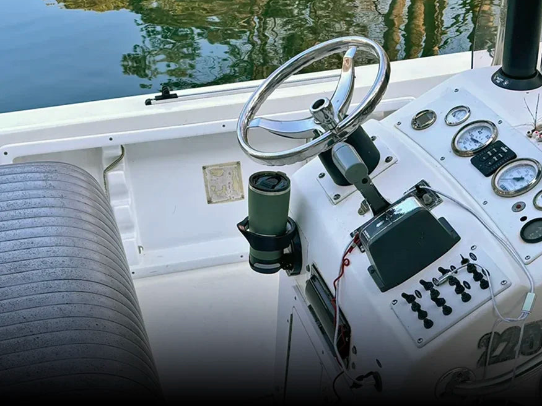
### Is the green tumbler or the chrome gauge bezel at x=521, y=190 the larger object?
Probably the green tumbler.

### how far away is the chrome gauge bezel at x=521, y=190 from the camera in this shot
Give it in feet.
Estimated at 6.8 ft.

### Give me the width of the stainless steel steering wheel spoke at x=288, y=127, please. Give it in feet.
About 0.1 ft.

